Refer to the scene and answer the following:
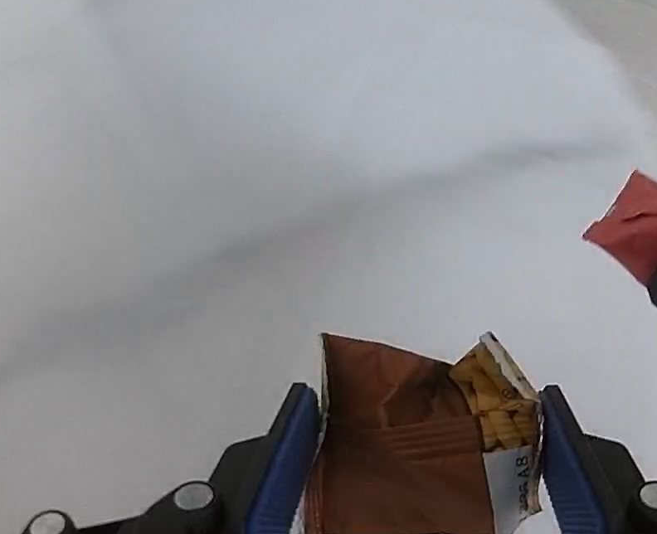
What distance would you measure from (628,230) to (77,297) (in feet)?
0.953

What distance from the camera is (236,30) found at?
38.0 cm

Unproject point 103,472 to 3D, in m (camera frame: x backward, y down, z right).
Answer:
(-0.235, 0.104, -0.123)

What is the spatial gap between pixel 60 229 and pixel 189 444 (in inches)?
6.90

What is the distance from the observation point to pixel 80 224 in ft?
1.020

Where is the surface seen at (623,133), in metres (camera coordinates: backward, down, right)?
(-0.283, -0.089, 0.187)

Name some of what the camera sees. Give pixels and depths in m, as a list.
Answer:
- torn brown wrapper (400, 468): 0.109 m
- tabletop (184, 153): 0.323 m

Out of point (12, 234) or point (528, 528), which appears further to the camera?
point (12, 234)

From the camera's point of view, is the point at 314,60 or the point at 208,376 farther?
the point at 314,60

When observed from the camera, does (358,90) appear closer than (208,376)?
No

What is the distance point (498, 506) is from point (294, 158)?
0.798 ft

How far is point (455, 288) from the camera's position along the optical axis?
252 millimetres

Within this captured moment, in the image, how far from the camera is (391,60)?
0.337 metres

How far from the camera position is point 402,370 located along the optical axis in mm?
118

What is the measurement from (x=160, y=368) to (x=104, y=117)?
0.693ft

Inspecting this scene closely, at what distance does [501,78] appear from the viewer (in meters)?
0.317

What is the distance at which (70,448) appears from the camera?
24.4 centimetres

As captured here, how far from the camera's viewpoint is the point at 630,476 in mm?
74
